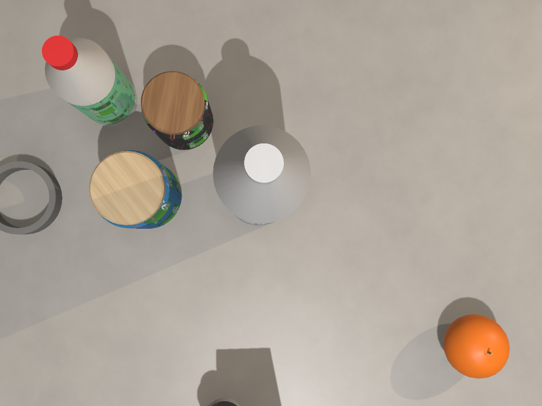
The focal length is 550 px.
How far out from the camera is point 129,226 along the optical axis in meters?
0.61

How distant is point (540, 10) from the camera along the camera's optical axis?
2.480 feet

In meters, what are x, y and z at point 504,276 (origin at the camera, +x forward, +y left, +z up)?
(0.735, -0.310, -0.097)

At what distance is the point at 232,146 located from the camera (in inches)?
18.82

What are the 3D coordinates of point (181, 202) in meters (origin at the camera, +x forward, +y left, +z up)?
(0.725, 0.117, 0.000)

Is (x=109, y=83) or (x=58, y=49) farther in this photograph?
(x=109, y=83)

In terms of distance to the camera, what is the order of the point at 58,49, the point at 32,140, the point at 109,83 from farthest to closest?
the point at 32,140 → the point at 109,83 → the point at 58,49

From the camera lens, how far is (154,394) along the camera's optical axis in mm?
712

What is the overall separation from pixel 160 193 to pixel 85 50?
0.536ft

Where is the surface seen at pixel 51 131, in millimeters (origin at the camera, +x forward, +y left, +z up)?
(724, 286, 93)

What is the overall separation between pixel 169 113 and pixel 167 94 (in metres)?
0.02

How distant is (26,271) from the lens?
71.4cm

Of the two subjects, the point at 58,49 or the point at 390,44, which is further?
the point at 390,44

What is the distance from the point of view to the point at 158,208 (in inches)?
23.59

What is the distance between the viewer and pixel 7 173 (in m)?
0.71

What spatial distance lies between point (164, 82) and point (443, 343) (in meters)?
0.47

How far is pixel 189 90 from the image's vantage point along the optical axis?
2.028ft

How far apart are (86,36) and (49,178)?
19.7cm

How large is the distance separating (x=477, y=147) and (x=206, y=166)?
14.28 inches

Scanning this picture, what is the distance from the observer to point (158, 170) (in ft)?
1.95

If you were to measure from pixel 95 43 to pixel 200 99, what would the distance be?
0.407ft

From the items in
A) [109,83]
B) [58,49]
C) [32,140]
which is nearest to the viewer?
[58,49]
